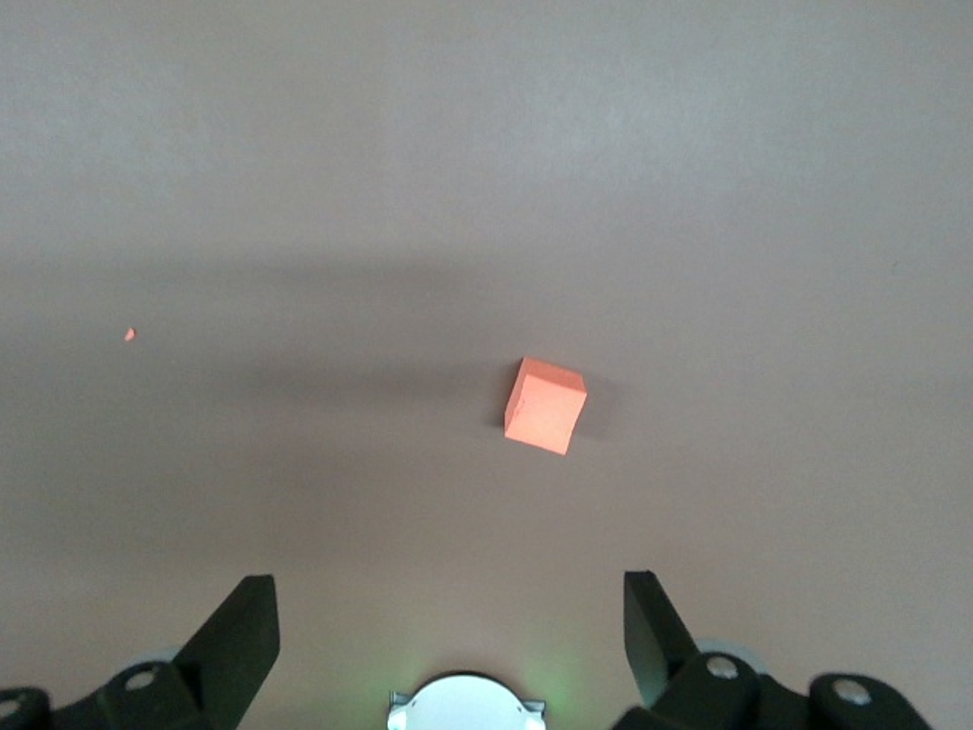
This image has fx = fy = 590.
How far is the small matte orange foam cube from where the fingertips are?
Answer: Around 36.7 cm, I'd say.
